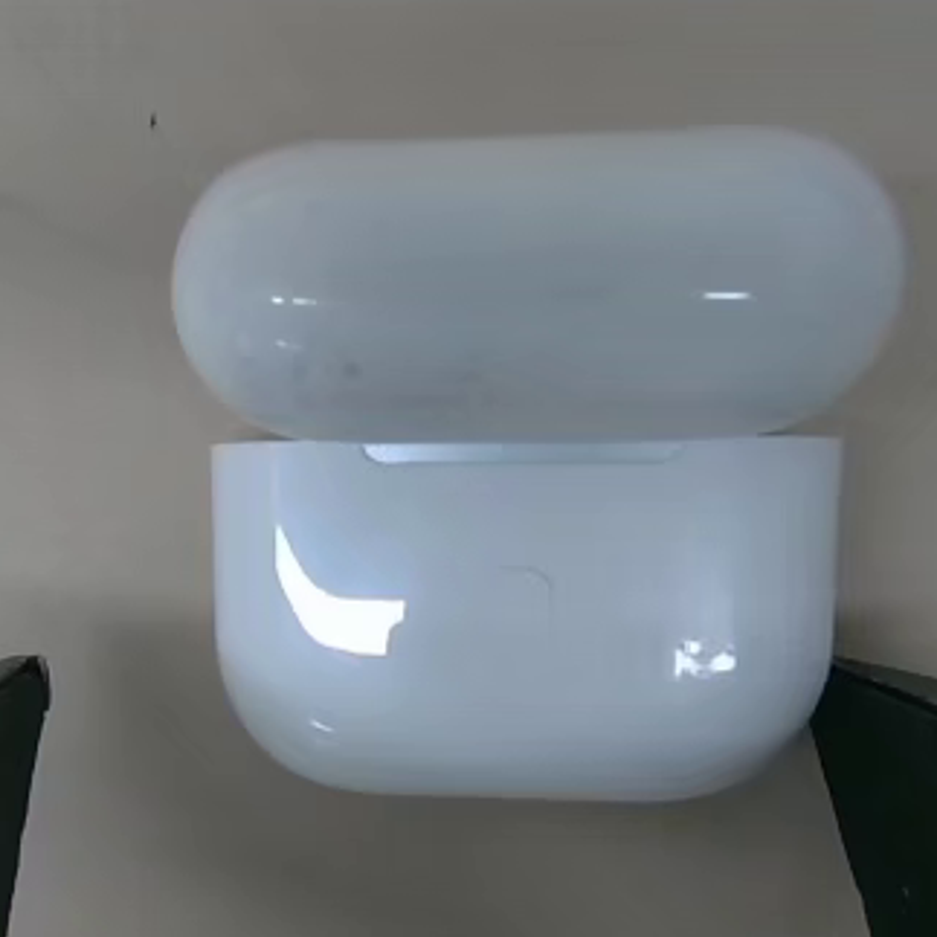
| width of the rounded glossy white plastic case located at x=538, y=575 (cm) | 4.8 |
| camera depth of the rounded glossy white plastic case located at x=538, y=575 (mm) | 85 |
